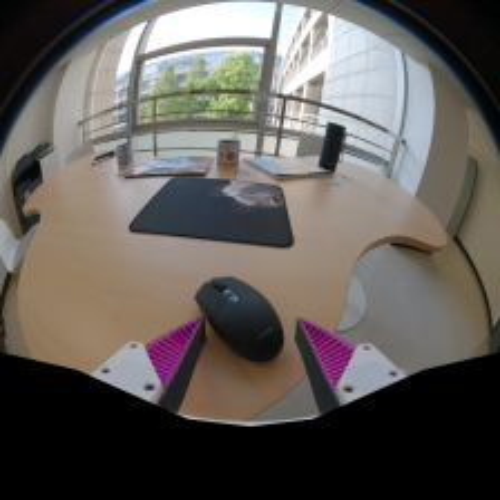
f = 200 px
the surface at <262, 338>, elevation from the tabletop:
3.3 centimetres
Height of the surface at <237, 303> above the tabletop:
4.0 centimetres
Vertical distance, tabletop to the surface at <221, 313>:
3.3 centimetres
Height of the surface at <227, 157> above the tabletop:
3.9 centimetres
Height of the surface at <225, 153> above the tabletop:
5.1 centimetres
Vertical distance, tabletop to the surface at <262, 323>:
3.8 centimetres
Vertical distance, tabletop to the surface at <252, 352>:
2.2 centimetres
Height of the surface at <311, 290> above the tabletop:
0.0 centimetres
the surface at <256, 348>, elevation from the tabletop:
2.6 centimetres
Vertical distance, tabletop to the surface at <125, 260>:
0.0 centimetres
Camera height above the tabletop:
20.0 centimetres
